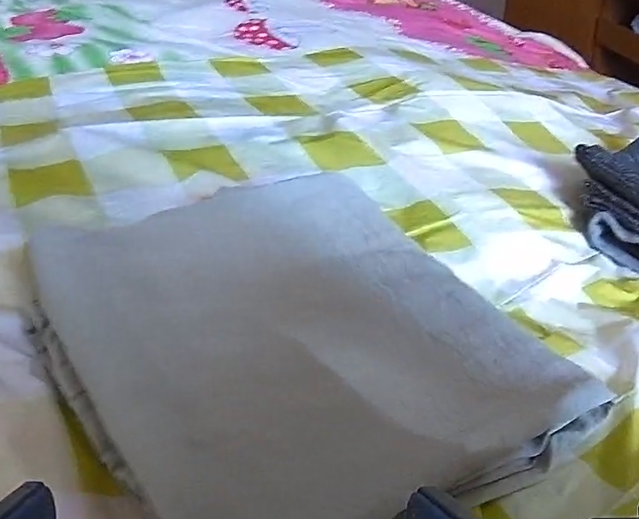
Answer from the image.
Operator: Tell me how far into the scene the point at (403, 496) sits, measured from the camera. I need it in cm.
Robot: The point at (403, 496) sits about 19.9 centimeters away.
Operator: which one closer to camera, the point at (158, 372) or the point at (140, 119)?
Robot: The point at (158, 372) is nearer.
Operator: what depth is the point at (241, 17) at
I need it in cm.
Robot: Roughly 82.8 centimeters from the viewpoint.
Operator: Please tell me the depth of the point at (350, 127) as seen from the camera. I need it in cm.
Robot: 54.2 centimeters from the camera.
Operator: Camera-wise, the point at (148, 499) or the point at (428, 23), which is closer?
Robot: The point at (148, 499), it seems.
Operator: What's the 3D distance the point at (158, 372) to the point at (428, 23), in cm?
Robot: 87.7 centimeters or so.
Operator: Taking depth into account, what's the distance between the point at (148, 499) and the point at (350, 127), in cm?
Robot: About 40.9 centimeters.
